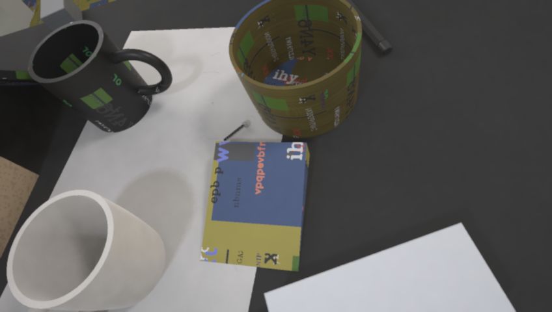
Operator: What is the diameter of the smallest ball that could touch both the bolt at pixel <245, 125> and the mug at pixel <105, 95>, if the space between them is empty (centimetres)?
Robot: 7.5 centimeters
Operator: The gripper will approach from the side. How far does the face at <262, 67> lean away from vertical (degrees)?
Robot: 3°
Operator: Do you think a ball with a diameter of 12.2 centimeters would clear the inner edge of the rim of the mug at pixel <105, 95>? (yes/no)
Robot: no
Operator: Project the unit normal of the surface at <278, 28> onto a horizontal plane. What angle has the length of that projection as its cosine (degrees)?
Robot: 2°
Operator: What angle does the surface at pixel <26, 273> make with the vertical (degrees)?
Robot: 0°
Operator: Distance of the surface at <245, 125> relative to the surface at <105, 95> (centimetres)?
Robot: 12.7 centimeters
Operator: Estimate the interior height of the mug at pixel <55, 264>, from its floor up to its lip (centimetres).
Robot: 7.0 centimeters
